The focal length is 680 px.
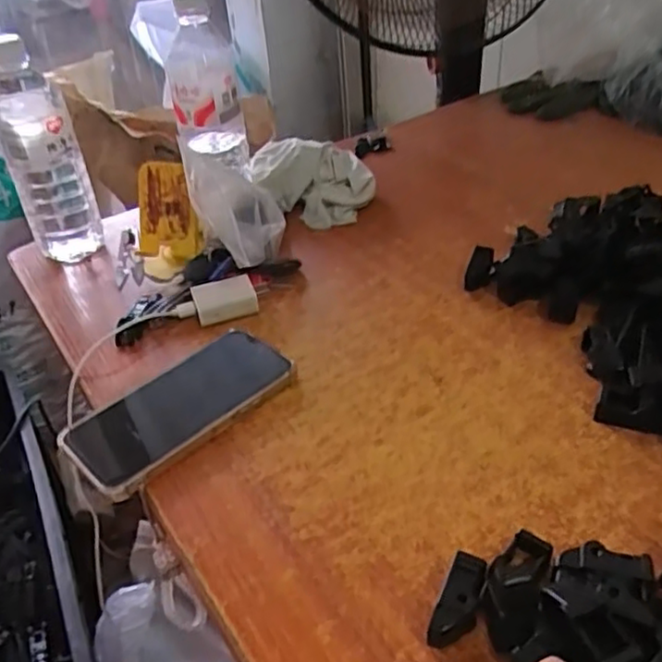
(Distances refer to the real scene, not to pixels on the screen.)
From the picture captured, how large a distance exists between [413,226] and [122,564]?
75.3 cm

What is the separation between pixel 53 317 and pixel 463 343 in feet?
1.215

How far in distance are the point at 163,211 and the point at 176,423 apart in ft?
0.728

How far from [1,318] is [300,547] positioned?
0.985 metres

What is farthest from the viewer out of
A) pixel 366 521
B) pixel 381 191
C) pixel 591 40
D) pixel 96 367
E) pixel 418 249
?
pixel 591 40

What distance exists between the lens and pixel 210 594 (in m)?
0.379

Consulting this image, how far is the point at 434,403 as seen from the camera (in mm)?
493

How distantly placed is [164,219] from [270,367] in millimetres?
208

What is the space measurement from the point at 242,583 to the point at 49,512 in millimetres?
509

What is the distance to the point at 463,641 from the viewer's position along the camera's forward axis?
35.1 centimetres

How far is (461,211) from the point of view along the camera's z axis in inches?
28.17

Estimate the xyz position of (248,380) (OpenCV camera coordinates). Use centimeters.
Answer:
(-6.5, 3.9, 53.4)

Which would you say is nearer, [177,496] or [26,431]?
[177,496]

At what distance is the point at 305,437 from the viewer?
1.555ft

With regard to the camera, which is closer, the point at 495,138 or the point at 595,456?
the point at 595,456

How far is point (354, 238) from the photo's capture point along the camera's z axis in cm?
69.9

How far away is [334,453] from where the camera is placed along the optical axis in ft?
1.514

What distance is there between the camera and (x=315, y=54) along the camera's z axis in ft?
5.648

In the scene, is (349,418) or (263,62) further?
(263,62)

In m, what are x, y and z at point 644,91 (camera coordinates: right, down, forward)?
(0.388, -0.297, 0.836)

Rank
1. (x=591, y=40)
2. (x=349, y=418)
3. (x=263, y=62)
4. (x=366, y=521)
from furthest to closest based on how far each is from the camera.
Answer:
1. (x=263, y=62)
2. (x=591, y=40)
3. (x=349, y=418)
4. (x=366, y=521)

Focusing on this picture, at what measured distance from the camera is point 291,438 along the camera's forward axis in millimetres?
474

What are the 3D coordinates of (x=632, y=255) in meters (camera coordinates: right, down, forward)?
(0.248, -0.062, 0.555)
